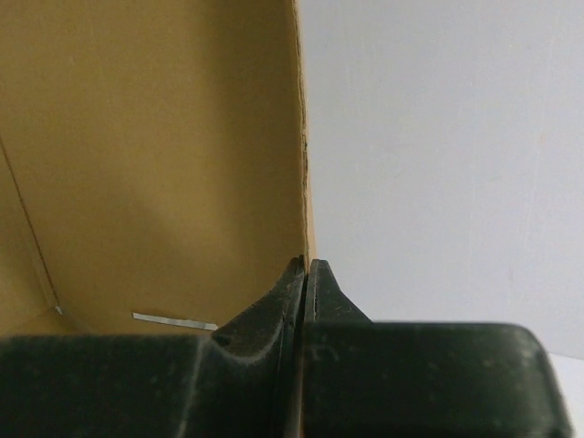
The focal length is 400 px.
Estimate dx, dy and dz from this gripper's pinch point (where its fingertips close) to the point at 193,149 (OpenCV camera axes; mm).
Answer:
(-52, -50, 39)

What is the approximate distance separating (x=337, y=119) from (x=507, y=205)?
228 mm

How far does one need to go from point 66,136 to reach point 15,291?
4.04 inches

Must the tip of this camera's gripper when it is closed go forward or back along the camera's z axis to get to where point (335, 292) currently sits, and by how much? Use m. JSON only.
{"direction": "back", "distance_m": 0.045}

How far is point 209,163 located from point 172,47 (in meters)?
0.051

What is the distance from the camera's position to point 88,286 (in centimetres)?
24.9

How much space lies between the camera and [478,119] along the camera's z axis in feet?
1.338

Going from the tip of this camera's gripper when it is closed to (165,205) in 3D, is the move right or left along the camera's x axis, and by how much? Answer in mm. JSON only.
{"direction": "left", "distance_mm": 70}

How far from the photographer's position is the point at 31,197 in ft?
0.776

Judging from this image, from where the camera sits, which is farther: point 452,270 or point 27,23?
point 452,270

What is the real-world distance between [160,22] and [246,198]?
3.26 inches

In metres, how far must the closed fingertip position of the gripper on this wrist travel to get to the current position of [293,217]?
0.040

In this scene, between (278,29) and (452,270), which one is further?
(452,270)

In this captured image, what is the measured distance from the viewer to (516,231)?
0.458 meters

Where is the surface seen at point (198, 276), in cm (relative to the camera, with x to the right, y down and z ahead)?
(-4.9, 3.1, 21.5)

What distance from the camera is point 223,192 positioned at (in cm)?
19.1

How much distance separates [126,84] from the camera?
187 mm

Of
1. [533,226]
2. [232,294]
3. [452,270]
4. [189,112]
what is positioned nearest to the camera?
[189,112]

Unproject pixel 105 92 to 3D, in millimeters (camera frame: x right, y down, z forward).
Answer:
(-87, -60, 193)

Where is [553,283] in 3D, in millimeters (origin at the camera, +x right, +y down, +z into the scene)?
(331, 82, 473)

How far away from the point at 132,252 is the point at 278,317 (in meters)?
0.161

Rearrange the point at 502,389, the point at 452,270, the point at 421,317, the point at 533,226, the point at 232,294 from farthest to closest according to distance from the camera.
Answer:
the point at 421,317 > the point at 452,270 > the point at 533,226 > the point at 232,294 > the point at 502,389

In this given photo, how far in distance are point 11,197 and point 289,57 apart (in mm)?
183

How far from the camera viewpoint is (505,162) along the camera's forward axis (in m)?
0.419

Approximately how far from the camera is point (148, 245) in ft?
0.720

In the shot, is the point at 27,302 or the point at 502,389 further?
the point at 27,302

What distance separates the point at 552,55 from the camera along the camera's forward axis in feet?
1.133
